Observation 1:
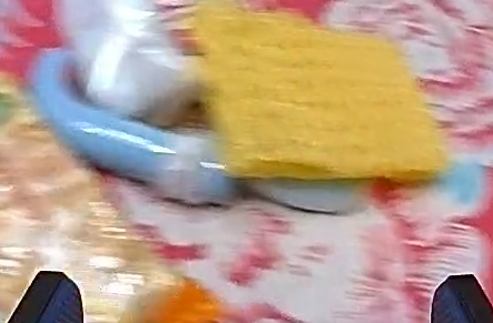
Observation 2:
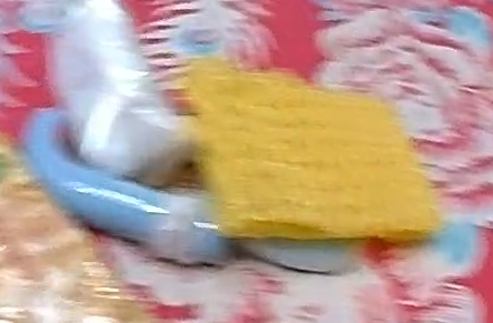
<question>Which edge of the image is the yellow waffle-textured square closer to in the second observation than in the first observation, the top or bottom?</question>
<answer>Bottom</answer>
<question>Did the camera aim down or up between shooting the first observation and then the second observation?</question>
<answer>Up</answer>
